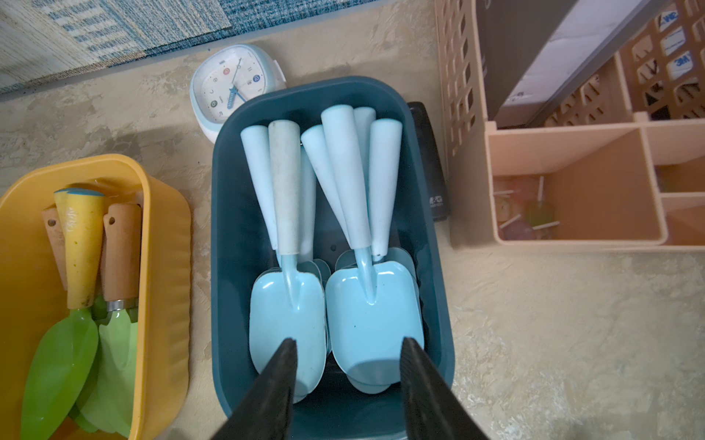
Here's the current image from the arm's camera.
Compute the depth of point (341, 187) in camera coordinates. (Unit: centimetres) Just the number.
19.4
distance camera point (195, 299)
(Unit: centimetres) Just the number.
25.3
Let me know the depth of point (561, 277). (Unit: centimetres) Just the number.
21.5
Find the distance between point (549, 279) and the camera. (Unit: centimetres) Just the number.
21.6
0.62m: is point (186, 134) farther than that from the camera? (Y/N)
N
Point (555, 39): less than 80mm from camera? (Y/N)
N
